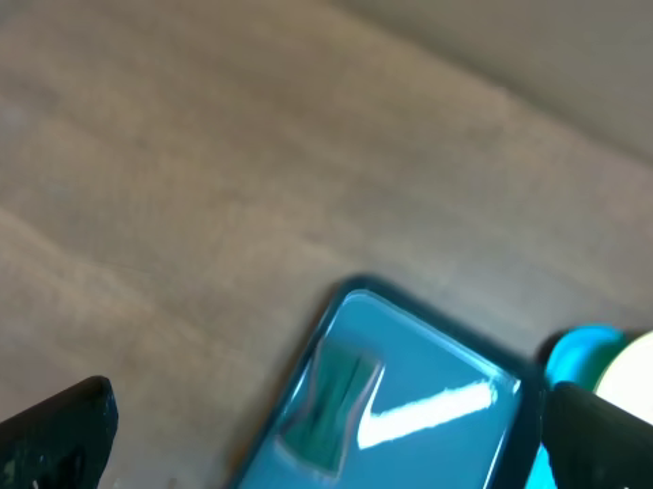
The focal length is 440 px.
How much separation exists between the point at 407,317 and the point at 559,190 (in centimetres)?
21.4

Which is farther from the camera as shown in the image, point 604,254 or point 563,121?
point 563,121

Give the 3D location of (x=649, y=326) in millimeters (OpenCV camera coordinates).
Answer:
(300, 76, 402)

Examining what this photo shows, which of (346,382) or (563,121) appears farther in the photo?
(563,121)

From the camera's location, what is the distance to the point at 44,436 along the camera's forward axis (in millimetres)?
72

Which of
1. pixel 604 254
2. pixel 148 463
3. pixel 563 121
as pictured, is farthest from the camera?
pixel 563 121

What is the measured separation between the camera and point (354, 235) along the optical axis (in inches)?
16.02

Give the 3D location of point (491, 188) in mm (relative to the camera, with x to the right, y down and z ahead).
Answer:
(164, -56, 437)

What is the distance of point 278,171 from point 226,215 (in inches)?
2.55

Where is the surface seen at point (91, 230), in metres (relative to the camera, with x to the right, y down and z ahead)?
(-0.205, -0.013, 0.387)

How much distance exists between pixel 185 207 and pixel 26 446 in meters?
0.35

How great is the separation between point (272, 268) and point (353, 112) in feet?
0.60

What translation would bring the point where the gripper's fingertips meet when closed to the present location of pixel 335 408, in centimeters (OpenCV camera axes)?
(0.7, 8.8, 23.4)

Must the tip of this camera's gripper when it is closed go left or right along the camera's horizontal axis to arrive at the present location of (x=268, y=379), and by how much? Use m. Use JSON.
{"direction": "left", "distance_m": 0.047}

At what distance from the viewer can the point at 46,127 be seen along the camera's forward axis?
0.42m

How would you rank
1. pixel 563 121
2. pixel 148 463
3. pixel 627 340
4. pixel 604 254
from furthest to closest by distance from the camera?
pixel 563 121 > pixel 604 254 > pixel 627 340 > pixel 148 463

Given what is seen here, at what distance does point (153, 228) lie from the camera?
1.286 feet

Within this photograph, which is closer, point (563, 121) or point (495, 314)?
point (495, 314)

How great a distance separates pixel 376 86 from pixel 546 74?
0.17m

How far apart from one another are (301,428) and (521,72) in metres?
0.41

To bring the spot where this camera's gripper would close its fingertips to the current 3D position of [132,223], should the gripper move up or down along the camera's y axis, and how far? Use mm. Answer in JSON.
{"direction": "up", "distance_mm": 53}

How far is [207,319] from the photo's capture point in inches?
14.56

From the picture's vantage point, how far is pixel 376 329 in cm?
37.4

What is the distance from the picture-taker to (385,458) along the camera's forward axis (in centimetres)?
34.2

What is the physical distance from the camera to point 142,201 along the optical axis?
40.0cm

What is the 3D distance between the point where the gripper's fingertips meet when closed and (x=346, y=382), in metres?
0.25

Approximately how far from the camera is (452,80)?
0.48 metres
